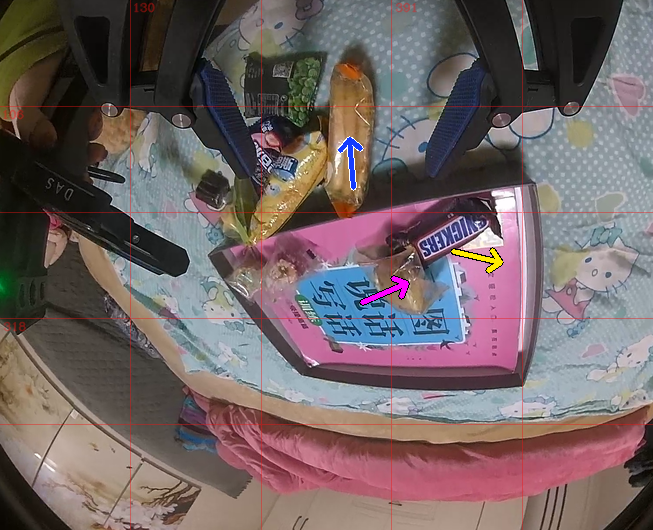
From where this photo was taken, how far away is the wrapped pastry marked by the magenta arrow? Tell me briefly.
The wrapped pastry marked by the magenta arrow sits about 182 mm away.
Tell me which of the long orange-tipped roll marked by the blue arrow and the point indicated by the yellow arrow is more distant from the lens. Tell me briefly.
The point indicated by the yellow arrow is farther.
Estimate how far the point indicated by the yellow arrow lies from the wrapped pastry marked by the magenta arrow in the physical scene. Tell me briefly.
Close to 78 mm.
